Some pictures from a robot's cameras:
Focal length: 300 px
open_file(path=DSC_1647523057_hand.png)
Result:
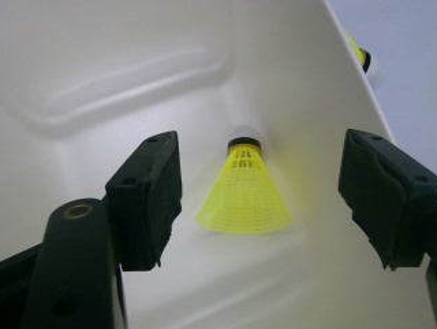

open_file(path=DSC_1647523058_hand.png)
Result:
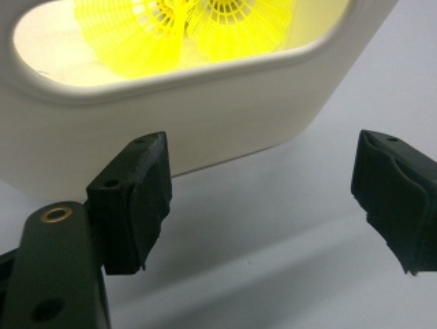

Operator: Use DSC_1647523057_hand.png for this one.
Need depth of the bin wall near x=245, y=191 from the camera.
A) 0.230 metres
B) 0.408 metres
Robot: A
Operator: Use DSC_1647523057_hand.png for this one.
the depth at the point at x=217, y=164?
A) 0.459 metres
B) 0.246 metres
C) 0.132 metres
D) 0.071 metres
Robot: B
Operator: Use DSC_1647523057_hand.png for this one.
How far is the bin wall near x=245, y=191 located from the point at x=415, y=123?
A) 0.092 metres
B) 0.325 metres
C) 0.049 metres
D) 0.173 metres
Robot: D
